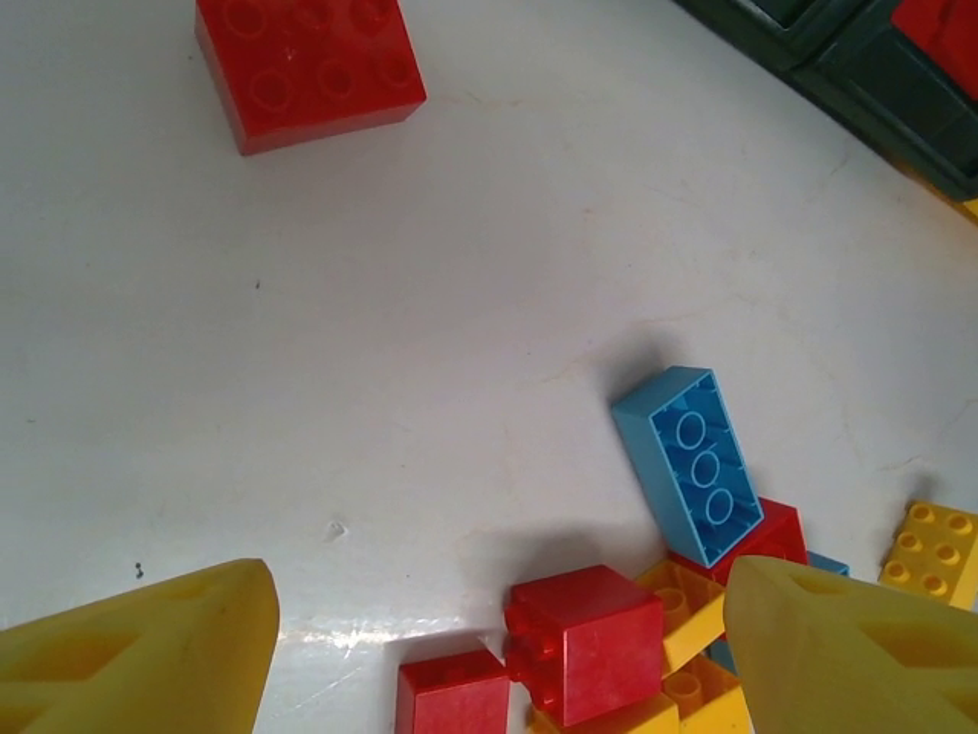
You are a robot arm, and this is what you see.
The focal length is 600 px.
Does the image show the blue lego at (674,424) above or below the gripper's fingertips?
Above

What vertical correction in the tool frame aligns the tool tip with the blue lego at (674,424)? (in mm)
33 down

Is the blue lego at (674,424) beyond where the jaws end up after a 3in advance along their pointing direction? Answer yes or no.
Yes

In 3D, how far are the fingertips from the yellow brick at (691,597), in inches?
5.8

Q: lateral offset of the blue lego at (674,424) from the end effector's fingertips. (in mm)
60 to the right

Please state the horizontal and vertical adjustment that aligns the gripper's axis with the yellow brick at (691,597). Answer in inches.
2.8 to the right, then 3.8 down

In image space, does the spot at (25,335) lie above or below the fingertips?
Above

